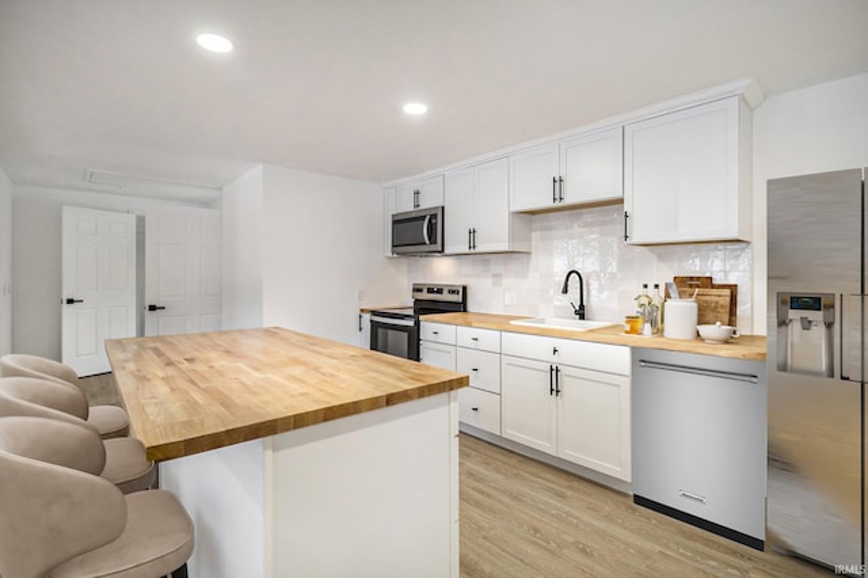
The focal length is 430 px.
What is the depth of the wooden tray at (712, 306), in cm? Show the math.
Opposite edges: (695, 301), (733, 301)
Actual size: about 22.5 cm
Size in the image = 733 - 695 = 38 px
Depth = focal length * actual size / size in the image = 430 * 22.5 / 38 = 254.6 cm
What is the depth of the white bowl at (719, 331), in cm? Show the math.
Opposite edges: (698, 335), (735, 329)
Actual size: about 19.8 cm
Size in the image = sqrt((735 - 698)^2 + (335 - 329)^2) = 37 px
Depth = focal length * actual size / size in the image = 430 * 19.8 / 37 = 230.1 cm
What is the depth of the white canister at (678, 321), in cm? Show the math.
Opposite edges: (680, 298), (680, 339)
Actual size: about 22.9 cm
Size in the image = 339 - 298 = 41 px
Depth = focal length * actual size / size in the image = 430 * 22.9 / 41 = 240.2 cm
